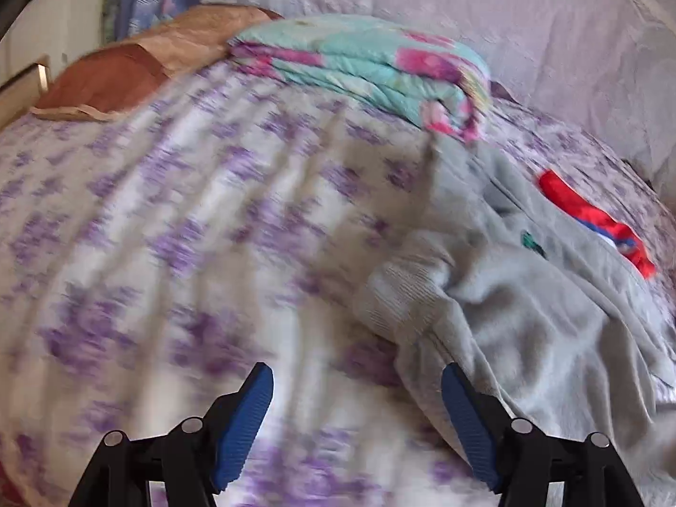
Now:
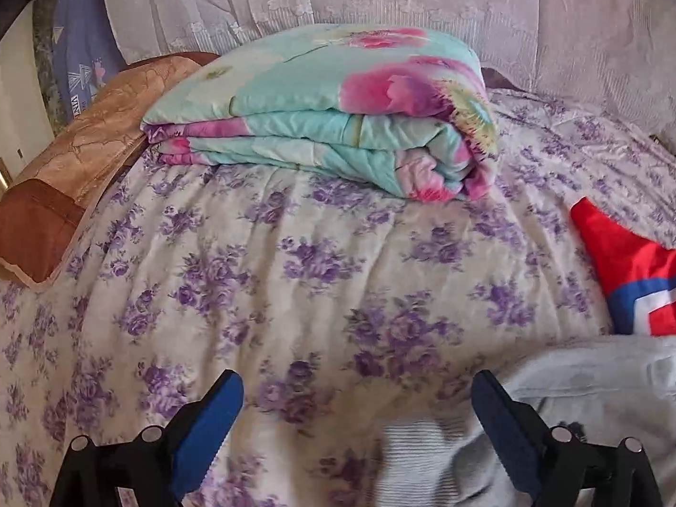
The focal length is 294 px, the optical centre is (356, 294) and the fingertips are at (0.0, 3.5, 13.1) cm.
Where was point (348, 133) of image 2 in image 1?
[392, 80]
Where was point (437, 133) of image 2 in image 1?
[451, 93]
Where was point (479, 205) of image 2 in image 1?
[471, 145]
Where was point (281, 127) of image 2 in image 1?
[348, 66]
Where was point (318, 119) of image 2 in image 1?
[375, 67]
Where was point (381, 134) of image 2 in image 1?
[414, 85]
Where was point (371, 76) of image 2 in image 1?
[416, 51]
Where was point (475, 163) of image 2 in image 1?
[471, 115]
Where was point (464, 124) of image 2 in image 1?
[469, 89]
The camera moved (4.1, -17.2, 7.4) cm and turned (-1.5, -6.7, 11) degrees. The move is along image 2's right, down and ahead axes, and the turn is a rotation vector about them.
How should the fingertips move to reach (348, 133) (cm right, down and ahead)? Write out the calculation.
Same point in image 1: (392, 80)
Lens distortion: too large to triangulate
Estimated depth ≈ 25.3 cm
Right of the camera ≈ -0.8 cm
Down from the camera ≈ -15.6 cm
Offset = (right, down, depth) − fingertips = (-0.8, -15.6, 25.3) − (0.0, 3.5, 13.1) = (-0.8, -19.1, 12.2) cm
Between the fingers? no
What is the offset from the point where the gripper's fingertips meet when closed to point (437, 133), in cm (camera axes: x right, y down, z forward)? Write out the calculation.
Same point in image 1: (451, 93)
Lens distortion: too large to triangulate
Estimated depth ≈ 23.0 cm
Right of the camera ≈ 7.4 cm
Down from the camera ≈ -14.5 cm
Offset = (right, down, depth) − fingertips = (7.4, -14.5, 23.0) − (0.0, 3.5, 13.1) = (7.4, -18.0, 9.9) cm
Between the fingers? no
